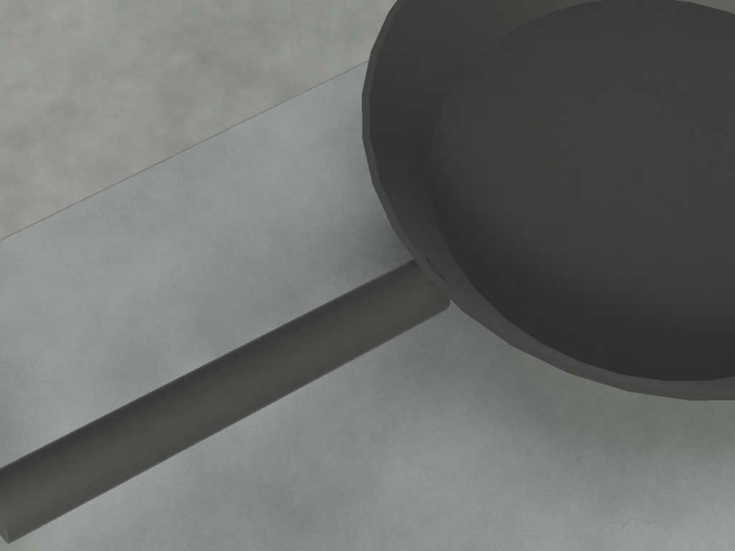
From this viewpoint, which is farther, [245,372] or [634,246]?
[634,246]

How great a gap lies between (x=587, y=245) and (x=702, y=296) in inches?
1.89

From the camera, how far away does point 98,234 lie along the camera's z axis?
0.548m

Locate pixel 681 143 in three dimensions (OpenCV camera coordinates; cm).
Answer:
(12.8, -5.4, 56.3)

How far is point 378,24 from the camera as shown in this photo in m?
1.615

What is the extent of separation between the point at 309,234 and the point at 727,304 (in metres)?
0.164

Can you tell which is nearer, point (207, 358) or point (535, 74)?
point (207, 358)

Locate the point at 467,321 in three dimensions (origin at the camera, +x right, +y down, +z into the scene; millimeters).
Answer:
(38, 17, 527)

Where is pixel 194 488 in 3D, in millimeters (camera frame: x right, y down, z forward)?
(-62, 77, 494)

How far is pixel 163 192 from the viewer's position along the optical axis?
55.8cm

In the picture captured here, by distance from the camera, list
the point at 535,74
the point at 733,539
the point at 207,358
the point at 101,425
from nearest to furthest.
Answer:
the point at 101,425
the point at 733,539
the point at 207,358
the point at 535,74

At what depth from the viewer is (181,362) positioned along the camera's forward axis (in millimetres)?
519

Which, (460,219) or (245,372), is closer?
(245,372)

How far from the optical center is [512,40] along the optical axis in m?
0.591

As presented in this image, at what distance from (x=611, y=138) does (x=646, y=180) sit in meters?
0.024

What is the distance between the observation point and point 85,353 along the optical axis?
1.711ft

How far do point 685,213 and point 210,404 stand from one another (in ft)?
0.703

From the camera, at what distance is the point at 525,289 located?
1.736ft

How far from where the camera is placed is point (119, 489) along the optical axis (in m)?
0.494

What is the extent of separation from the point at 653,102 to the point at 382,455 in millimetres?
193

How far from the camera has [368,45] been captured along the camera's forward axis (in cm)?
159.9

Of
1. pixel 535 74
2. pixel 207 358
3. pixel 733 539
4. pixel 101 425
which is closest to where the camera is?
pixel 101 425

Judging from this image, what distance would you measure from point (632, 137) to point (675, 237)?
50 mm
